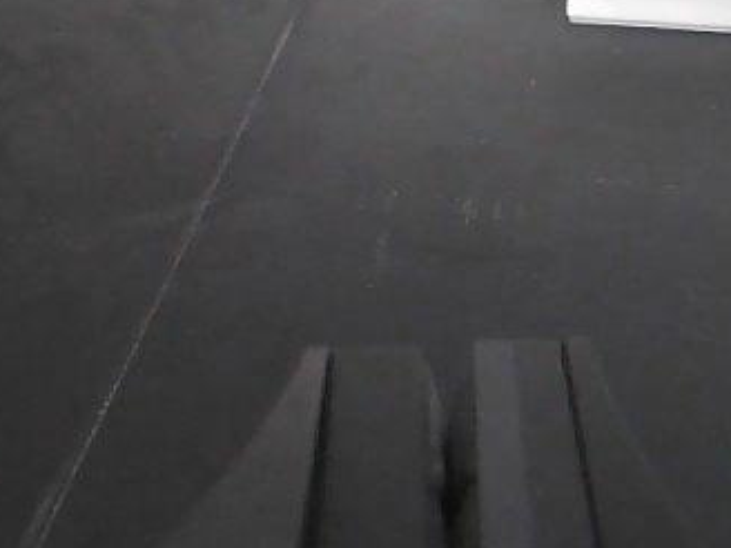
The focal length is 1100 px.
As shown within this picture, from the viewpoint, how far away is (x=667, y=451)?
0.315 m

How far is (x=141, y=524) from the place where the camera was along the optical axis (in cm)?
30.1

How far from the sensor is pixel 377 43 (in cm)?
51.3

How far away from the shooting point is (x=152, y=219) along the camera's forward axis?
0.406m

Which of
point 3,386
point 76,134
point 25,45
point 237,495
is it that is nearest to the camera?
point 237,495

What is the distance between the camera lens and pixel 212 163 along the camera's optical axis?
0.434 m

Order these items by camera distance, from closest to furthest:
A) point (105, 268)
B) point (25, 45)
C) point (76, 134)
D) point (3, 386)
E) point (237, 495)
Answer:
point (237, 495) → point (3, 386) → point (105, 268) → point (76, 134) → point (25, 45)

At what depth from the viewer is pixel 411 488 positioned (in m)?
0.094

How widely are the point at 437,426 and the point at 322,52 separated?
1.388ft

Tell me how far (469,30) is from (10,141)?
0.703 feet

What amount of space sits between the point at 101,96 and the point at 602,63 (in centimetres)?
22.3

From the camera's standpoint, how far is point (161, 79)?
489 mm

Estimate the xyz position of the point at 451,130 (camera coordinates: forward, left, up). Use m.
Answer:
(0.451, -0.035, 0.059)

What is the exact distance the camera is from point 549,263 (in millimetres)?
382

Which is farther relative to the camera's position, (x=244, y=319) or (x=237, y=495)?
(x=244, y=319)

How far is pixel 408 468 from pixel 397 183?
33.1 centimetres

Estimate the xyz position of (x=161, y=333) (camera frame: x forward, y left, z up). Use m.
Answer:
(0.359, 0.064, -0.018)

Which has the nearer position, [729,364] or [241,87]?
[729,364]

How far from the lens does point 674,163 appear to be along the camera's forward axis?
429mm

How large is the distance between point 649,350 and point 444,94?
173 millimetres

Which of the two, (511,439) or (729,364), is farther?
(729,364)

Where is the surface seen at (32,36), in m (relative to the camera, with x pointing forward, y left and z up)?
(0.523, 0.156, 0.112)

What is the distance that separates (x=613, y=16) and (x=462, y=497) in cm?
46.6
